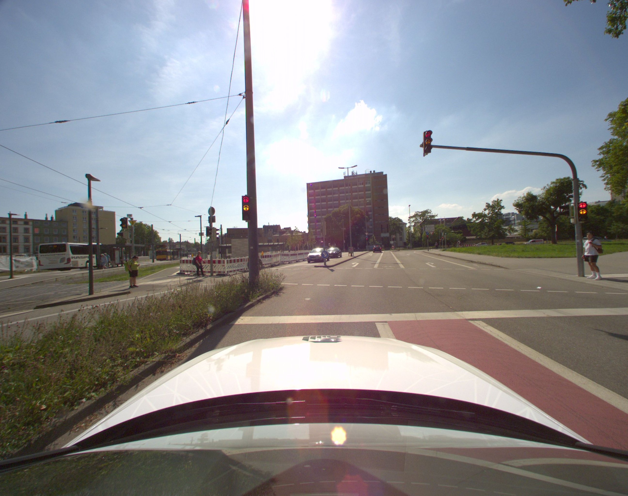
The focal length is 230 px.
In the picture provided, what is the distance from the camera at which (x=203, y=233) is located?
20879 millimetres

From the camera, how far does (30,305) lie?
26.2ft

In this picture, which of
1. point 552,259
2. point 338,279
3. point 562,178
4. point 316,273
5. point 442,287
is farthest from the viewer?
point 562,178

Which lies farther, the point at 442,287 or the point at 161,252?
the point at 161,252

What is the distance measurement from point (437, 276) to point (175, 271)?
18597 millimetres

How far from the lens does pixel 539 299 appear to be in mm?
6327

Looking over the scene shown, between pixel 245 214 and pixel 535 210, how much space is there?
51246mm

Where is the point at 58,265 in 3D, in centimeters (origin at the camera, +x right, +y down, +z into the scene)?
(-2782, 200, 2517)

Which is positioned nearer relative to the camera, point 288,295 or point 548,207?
point 288,295

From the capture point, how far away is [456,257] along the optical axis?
24685mm

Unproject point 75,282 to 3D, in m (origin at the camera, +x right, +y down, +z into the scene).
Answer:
(-15.94, 2.29, 15.40)

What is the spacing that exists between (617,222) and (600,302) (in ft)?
294

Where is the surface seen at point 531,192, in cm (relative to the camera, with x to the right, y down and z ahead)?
(3819, -964, 4217)

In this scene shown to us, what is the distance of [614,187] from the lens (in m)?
23.5

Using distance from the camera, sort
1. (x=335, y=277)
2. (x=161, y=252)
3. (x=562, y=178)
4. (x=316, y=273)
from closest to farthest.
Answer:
1. (x=335, y=277)
2. (x=316, y=273)
3. (x=562, y=178)
4. (x=161, y=252)

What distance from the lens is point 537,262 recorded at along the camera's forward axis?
15295mm

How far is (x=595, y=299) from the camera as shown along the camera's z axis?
616 centimetres

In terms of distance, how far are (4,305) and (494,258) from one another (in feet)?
94.6

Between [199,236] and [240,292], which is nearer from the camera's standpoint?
[240,292]

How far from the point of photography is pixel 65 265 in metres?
25.4

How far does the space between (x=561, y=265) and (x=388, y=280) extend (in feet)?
37.9

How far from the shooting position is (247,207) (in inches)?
306

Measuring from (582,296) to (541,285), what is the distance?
6.32 ft
